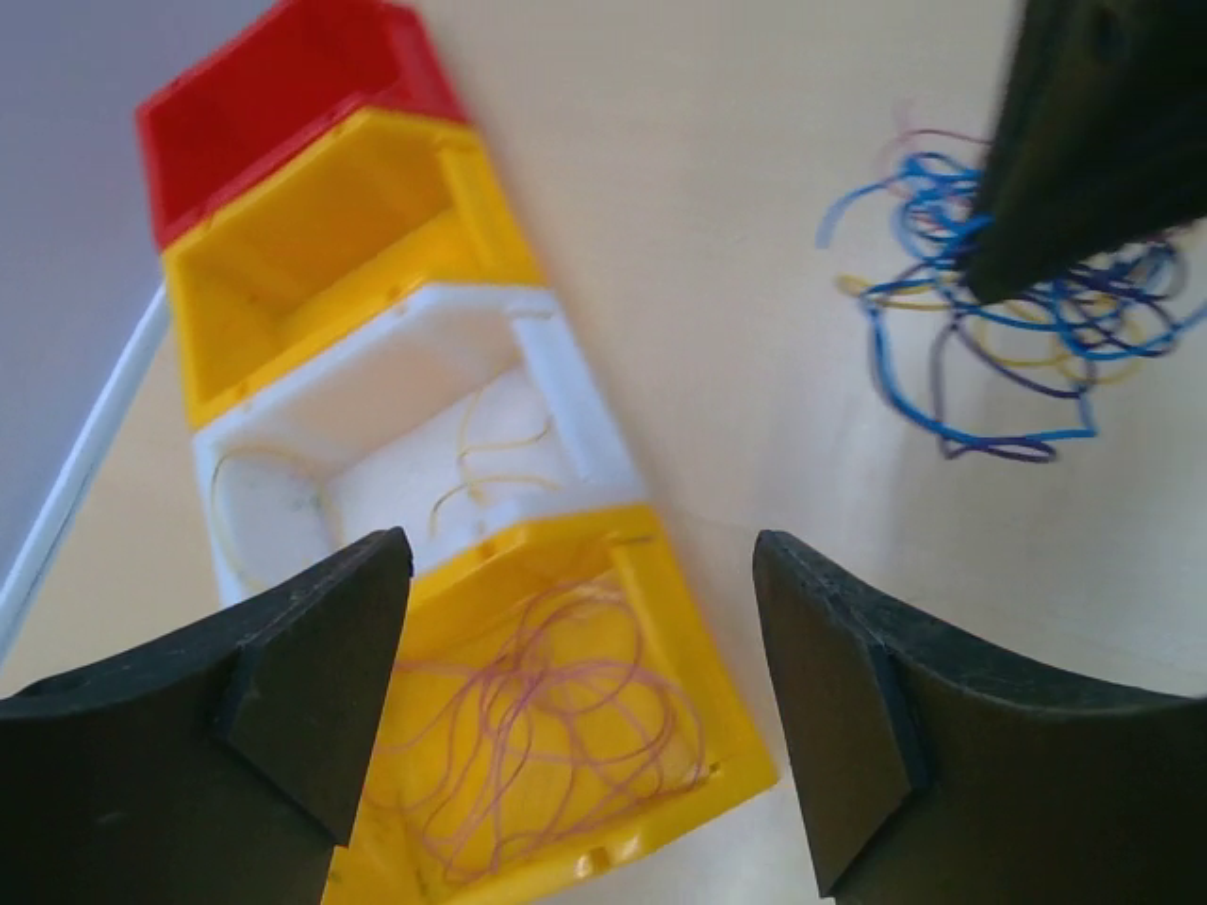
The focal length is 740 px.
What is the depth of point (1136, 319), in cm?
29.5
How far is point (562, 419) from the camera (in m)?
0.324
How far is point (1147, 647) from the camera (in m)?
0.265
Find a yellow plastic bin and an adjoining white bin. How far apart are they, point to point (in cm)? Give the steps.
Yellow plastic bin: pixel (476, 604), depth ≈ 31.6 cm
Adjoining white bin: pixel (455, 423), depth ≈ 39.3 cm
Gap across the image ≈ 8.5 cm
Depth gap = 39.3 - 31.6 = 7.7 cm
Distance = sqrt(gap across the image^2 + depth gap^2) = sqrt(8.5^2 + 7.7^2) = 11.5 cm
